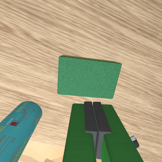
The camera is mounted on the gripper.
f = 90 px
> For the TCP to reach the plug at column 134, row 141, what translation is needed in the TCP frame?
Right: 12.8cm / down: 17.0cm / forward: 10.9cm
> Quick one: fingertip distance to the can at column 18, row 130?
11.9cm
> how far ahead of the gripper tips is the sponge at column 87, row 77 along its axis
8.1cm
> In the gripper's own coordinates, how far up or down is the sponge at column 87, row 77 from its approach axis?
Up: 0.8cm
